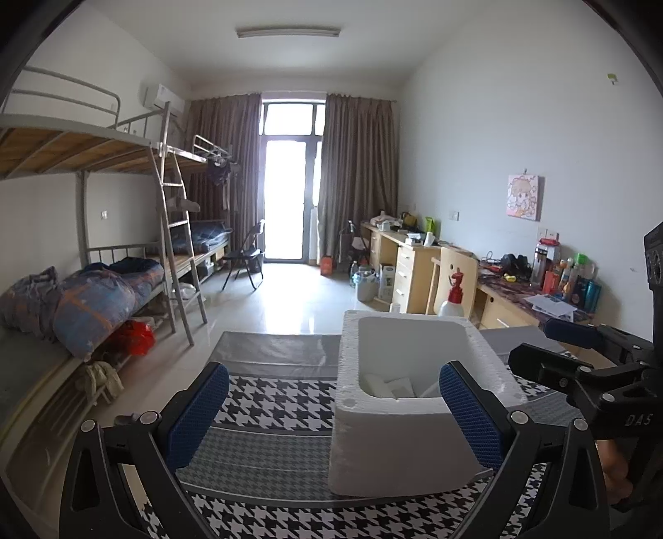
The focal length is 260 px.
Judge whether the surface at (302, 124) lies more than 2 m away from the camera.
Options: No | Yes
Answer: Yes
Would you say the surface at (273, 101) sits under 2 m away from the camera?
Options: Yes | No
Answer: No
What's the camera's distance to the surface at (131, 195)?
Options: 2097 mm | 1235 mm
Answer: 2097 mm
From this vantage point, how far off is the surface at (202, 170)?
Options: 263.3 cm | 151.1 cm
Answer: 263.3 cm
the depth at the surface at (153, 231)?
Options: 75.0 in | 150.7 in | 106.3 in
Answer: 106.3 in
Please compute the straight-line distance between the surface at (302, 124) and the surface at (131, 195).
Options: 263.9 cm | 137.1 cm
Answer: 263.9 cm
